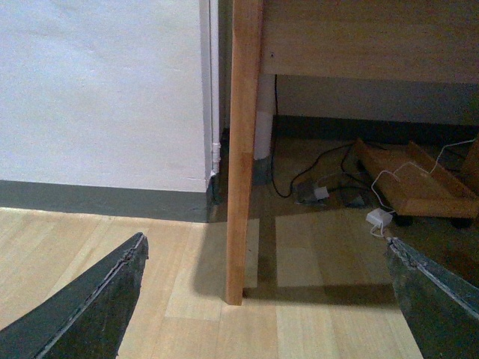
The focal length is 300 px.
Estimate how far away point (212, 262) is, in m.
0.780
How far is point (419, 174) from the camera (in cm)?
107.4
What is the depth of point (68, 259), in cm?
77.4
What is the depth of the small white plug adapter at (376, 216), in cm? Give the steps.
Real size ≈ 6.7 cm
Opposite edges: (369, 212), (388, 223)
Size in pixels = √((388 − 369)² + (223 − 212)²) = 22 px
Depth = focal length × real size / size in pixels = 300 × 6.7 / 22 = 91.4 cm
